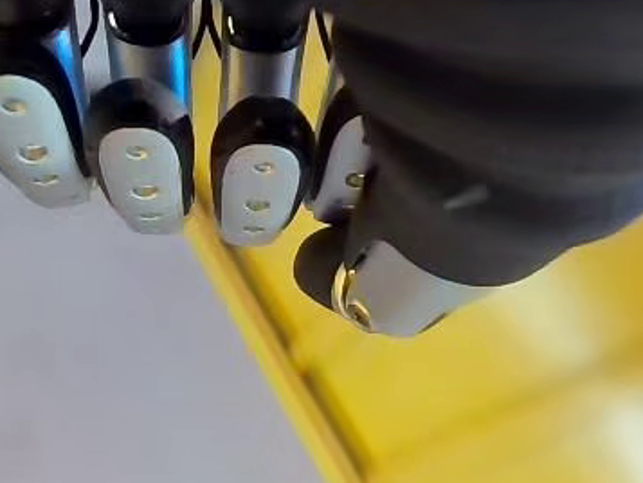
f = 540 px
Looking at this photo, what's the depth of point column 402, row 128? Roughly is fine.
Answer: 7 centimeters
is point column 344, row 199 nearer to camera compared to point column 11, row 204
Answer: Yes
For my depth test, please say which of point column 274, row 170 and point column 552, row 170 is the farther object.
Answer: Point column 274, row 170
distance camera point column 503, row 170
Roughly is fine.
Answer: 6 centimeters
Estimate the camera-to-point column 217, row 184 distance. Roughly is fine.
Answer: 11 centimeters
